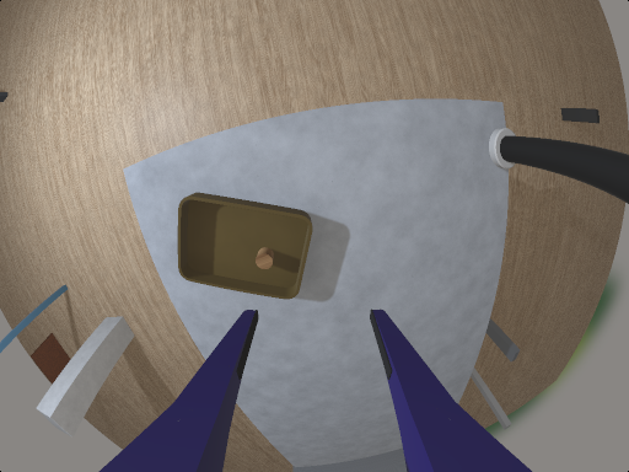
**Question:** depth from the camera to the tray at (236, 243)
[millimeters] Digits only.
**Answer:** 432

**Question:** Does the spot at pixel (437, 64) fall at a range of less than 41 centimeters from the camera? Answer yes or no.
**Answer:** no

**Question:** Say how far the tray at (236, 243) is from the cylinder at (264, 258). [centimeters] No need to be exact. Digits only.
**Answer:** 6

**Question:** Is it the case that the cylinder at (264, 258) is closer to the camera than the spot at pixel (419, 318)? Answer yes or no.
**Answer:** yes

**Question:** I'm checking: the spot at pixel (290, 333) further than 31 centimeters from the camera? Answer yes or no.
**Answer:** yes

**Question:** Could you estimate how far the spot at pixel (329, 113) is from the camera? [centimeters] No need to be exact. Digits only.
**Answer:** 37

